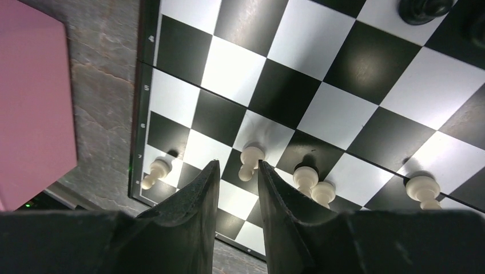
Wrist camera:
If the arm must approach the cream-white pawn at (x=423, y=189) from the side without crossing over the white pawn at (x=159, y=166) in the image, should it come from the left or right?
right

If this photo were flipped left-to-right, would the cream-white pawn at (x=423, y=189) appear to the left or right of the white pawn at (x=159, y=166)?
left

